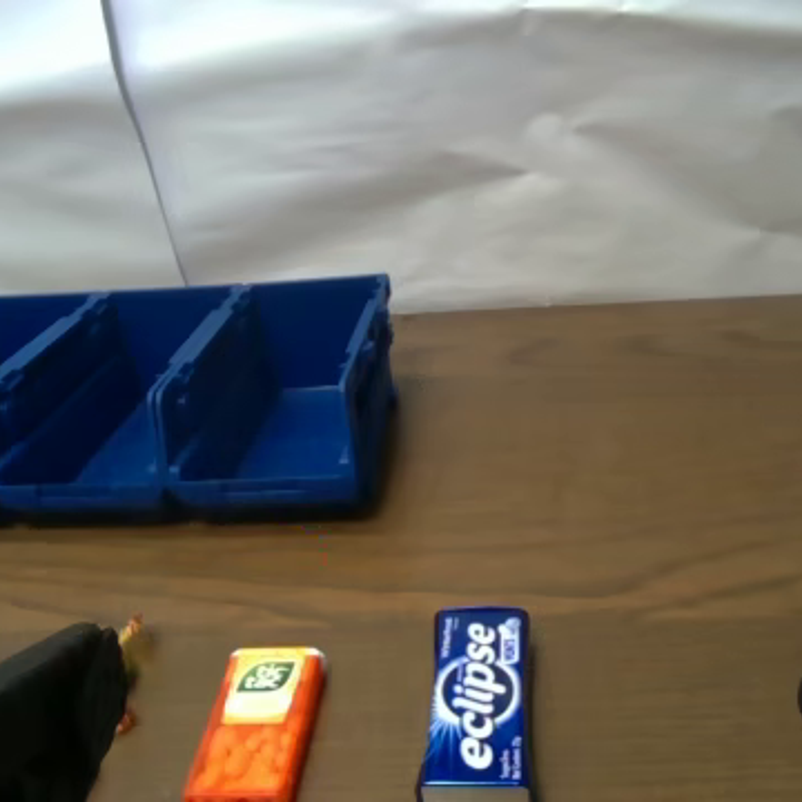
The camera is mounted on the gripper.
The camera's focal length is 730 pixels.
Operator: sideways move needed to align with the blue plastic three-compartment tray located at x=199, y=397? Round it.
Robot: 15 centimetres left
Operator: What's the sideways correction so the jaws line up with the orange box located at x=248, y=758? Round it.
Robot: 8 centimetres left
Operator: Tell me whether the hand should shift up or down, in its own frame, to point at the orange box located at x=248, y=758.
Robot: down
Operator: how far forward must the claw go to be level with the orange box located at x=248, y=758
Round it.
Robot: ~9 centimetres
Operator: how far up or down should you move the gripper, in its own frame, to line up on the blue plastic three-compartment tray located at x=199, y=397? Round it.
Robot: 11 centimetres down
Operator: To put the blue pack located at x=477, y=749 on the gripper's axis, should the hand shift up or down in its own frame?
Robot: down
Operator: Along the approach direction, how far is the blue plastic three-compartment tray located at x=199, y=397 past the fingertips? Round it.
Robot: ~27 centimetres
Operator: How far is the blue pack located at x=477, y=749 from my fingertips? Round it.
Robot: ~16 centimetres
